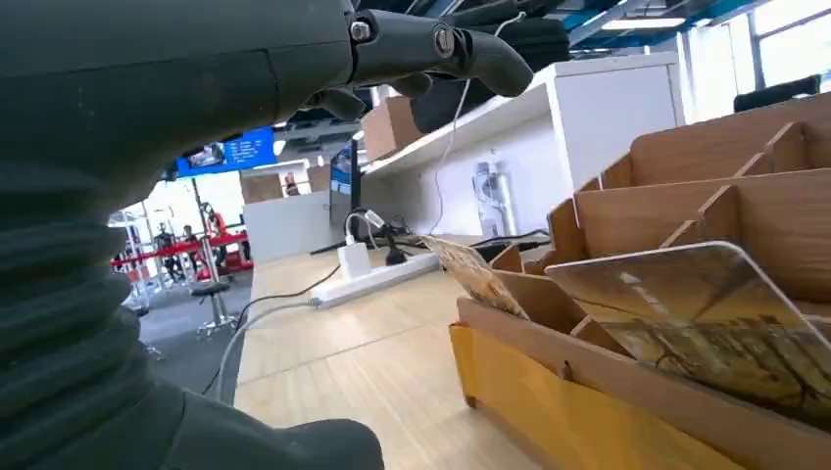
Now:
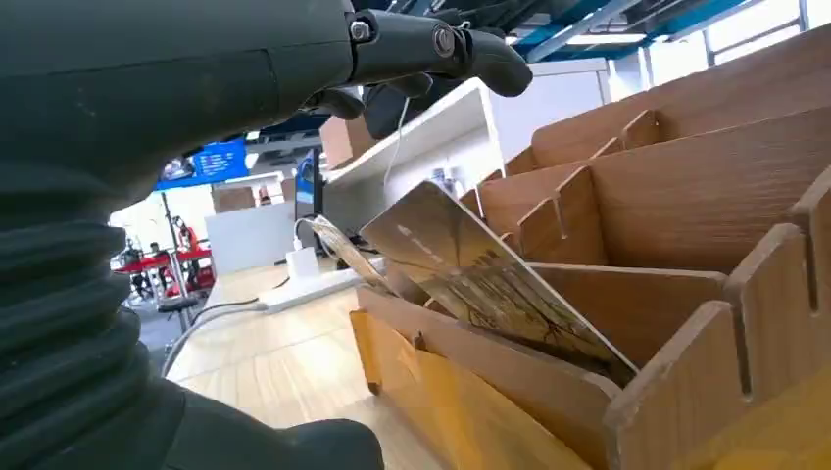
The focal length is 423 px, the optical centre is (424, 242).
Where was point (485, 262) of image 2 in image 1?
[746, 324]
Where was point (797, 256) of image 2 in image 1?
out of view
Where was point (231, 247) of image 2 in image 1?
[268, 235]
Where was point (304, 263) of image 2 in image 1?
[356, 259]
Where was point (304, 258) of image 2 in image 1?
[356, 253]
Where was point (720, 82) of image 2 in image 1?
out of view
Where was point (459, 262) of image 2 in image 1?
[696, 317]
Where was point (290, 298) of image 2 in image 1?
[345, 293]
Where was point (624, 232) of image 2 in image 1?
[776, 258]
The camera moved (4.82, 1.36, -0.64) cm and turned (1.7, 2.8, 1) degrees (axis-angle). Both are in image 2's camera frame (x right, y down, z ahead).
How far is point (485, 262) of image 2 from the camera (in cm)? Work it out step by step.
Match in image 1: (746, 324)
Lens distortion: small
Without the rotation = (746, 324) rotated by (-1.7, -2.8, -1) degrees = (718, 329)
Shift in x = 718 - 485 = 233 px
Pixels from centre = 718 - 424 = 294 px
Depth = (focal length * move right - pixels from centre * move ahead) / shift = (423 * 4.82 - 294 * (-0.64)) / 233 = (2038.86 - (-188.16)) / 233 = 2227.02 / 233 = 9.6 cm
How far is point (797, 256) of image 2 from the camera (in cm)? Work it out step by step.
Match in image 1: out of view, so can't triangulate
Depth: about 8.6 cm
